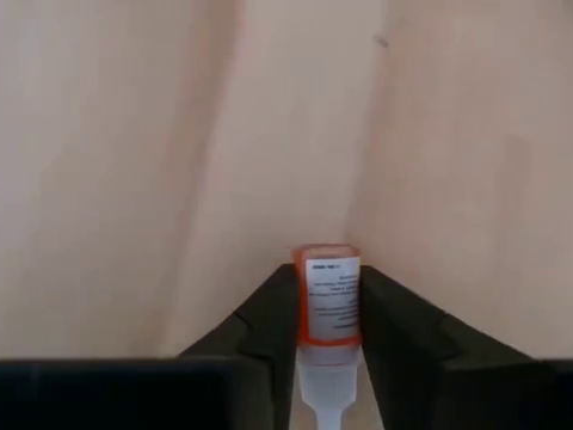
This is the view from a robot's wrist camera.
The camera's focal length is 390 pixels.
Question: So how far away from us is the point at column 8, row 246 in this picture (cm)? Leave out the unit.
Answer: 10.9

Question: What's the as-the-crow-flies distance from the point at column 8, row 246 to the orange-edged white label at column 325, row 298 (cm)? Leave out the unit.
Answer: 8.9

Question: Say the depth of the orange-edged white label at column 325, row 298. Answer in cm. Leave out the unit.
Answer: 9.5

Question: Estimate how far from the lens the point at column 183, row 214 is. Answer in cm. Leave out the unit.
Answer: 11.4

